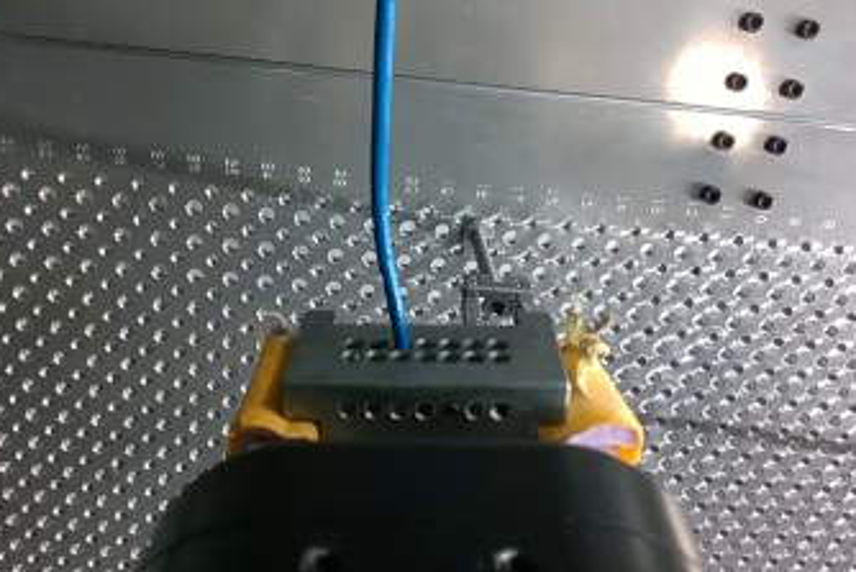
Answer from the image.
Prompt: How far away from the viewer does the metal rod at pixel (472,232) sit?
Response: 0.435 m

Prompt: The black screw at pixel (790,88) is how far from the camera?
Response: 0.411 m

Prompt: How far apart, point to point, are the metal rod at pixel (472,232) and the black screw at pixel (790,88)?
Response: 0.185 m

